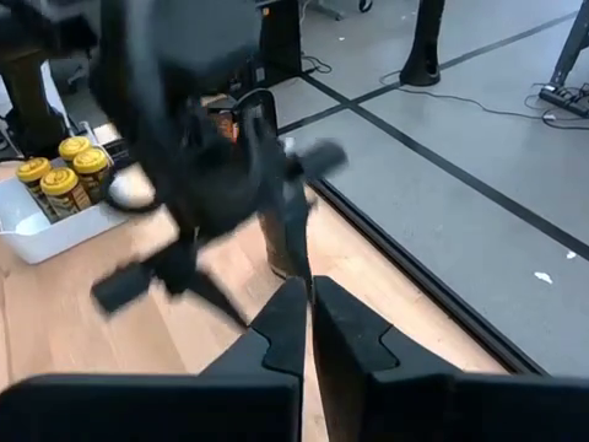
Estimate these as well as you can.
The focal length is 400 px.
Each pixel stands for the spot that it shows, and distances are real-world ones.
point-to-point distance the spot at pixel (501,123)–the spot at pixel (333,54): 4.4 feet
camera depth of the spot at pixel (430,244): 5.4 feet
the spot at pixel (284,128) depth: 7.7 feet
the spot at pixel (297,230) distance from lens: 0.9 feet
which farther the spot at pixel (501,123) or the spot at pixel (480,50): the spot at pixel (480,50)
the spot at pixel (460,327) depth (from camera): 1.6 feet
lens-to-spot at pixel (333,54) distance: 9.9 feet
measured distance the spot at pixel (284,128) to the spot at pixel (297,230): 7.1 feet
